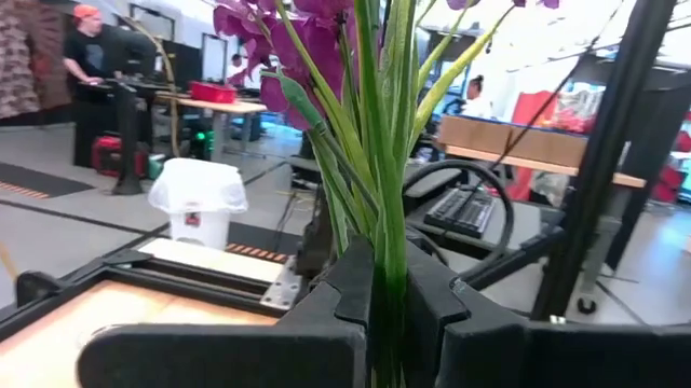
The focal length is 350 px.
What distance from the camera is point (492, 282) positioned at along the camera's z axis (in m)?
0.529

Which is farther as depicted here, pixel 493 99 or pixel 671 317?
pixel 493 99

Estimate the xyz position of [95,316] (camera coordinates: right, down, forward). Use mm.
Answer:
(-382, 180, 522)

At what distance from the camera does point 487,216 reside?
1.058m

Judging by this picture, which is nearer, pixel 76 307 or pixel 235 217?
pixel 76 307

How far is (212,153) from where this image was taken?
177.66 inches

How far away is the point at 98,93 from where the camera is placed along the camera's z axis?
361.7 centimetres

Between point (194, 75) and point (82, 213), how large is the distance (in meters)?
2.491

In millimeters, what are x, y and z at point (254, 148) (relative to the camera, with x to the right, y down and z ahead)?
(-1433, -754, 5322)

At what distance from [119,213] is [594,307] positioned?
376.9 centimetres

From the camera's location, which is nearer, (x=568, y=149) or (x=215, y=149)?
(x=568, y=149)

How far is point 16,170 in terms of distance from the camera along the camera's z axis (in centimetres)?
341.5

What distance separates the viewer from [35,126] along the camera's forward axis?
5.032m

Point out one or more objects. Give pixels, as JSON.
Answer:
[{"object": "green stems", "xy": [377, 216]}]

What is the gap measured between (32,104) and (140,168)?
280.2 centimetres

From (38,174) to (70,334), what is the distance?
405.3 centimetres

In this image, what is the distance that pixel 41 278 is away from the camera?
52.2cm

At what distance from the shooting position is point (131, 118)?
3.370 metres
